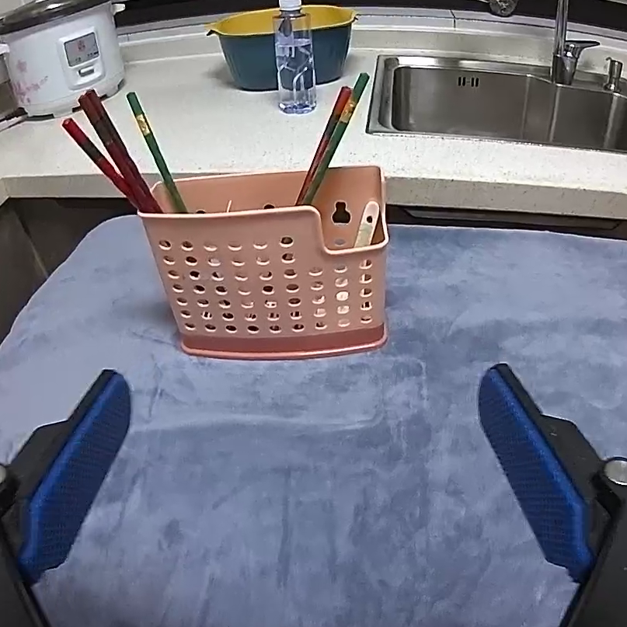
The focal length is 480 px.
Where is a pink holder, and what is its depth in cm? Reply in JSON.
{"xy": [266, 276], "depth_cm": 36.6}
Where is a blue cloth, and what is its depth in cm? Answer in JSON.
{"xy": [304, 502], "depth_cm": 29.8}
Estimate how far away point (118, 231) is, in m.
0.601
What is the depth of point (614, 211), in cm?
51.8
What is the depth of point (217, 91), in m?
0.849
